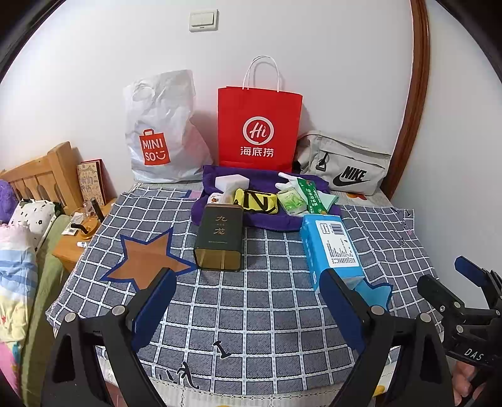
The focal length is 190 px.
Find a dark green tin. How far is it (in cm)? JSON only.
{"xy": [220, 239], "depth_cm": 31.7}
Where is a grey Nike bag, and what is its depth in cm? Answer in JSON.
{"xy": [345, 166], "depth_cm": 53.3}
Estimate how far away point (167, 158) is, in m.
0.463
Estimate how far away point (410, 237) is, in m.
0.442
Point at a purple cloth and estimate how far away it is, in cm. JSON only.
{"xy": [270, 219], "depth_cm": 41.1}
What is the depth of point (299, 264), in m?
0.363
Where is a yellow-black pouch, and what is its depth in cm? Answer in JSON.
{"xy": [256, 202], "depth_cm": 46.7}
